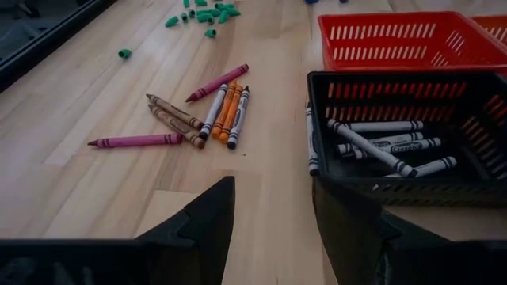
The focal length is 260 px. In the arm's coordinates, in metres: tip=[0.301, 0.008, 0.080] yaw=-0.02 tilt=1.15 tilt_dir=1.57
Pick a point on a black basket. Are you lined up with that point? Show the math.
Black basket: at (333, 88)
Going straight down, the gripper lands at: (277, 266)
Error right in the picture ≈ 0.056 m
Error up in the picture ≈ 0.131 m
Picture right, in the arm's axes = (cos(yaw), sin(yaw)) = (cos(-0.02), sin(-0.02)) = (1.000, -0.020)
Picture up, in the arm's axes = (-sin(yaw), cos(yaw)) = (0.020, 1.000)
Move = error right × picture right + error up × picture up = 0.056 × (1.000, -0.020) + 0.131 × (0.020, 1.000) = (0.059, 0.130) m
Target = tip + move = (0.301, 0.008) + (0.059, 0.130) = (0.360, 0.138) m
Distance to move = √(0.059² + 0.130²) = 0.143 m
Lined up (within 0.02 m)? 0.143 ≥ 0.02, so no
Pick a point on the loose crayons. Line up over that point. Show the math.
Loose crayons: at (210, 115)
Going straight down, the gripper lands at: (277, 266)
Error right in the picture ≈ -0.060 m
Error up in the picture ≈ 0.142 m
Picture right, in the arm's axes = (cos(yaw), sin(yaw)) = (cos(-0.02), sin(-0.02)) = (1.000, -0.020)
Picture up, in the arm's axes = (-sin(yaw), cos(yaw)) = (0.020, 1.000)
Move = error right × picture right + error up × picture up = -0.060 × (1.000, -0.020) + 0.142 × (0.020, 1.000) = (-0.057, 0.143) m
Target = tip + move = (0.301, 0.008) + (-0.057, 0.143) = (0.244, 0.151) m
Distance to move = √((-0.057)² + 0.143²) = 0.154 m
Lined up before moving (within 0.02 m)? 0.154 ≥ 0.02, so no
